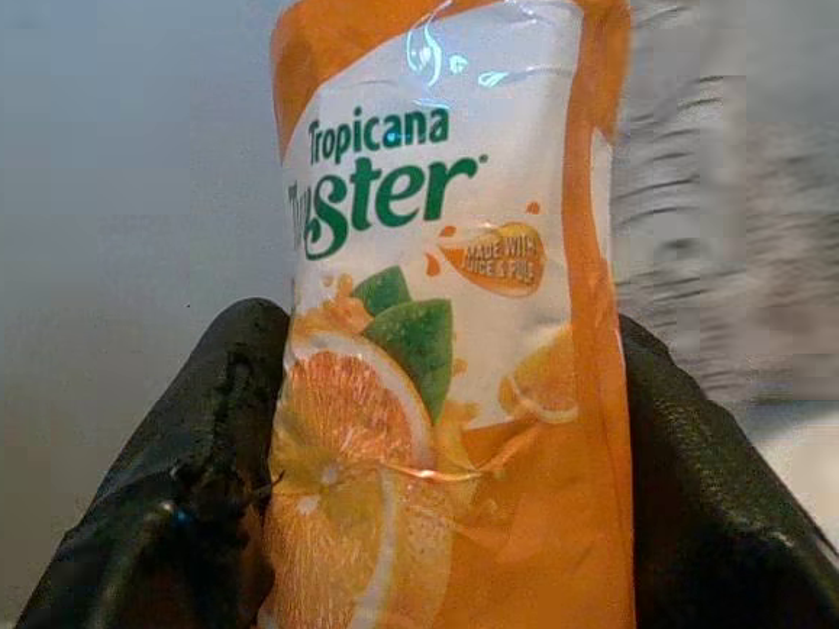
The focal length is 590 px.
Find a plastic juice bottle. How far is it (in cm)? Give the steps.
Position in the image: (457, 300)
Endpoints: (294, 284), (610, 284)
Span in pixels = 610 - 294 = 316 px
Actual span ≈ 3.8 cm
Distance = focal length · actual span / span in pixels = 590 · 3.8 / 316 = 7.1 cm
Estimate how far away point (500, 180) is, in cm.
6.6
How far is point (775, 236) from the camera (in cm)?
29.3
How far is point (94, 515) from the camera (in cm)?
5.8
